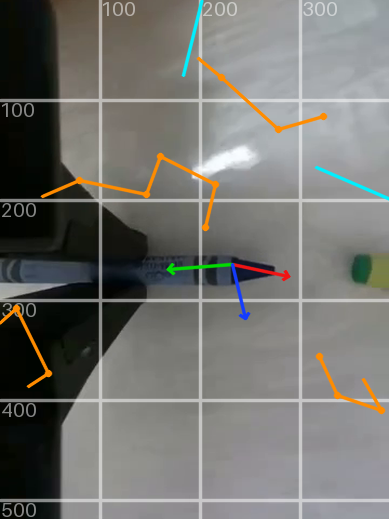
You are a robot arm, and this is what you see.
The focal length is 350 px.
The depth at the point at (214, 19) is 9 centimetres.
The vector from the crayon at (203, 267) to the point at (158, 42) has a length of 6 centimetres.
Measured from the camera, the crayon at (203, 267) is 9 centimetres away.
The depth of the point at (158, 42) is 9 centimetres.
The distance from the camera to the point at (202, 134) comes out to 9 centimetres.
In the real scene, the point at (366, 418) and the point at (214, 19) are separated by 11 centimetres, point to point.
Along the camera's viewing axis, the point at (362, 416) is 9 centimetres out.
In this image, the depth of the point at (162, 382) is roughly 10 centimetres.
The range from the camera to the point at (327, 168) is 9 centimetres.
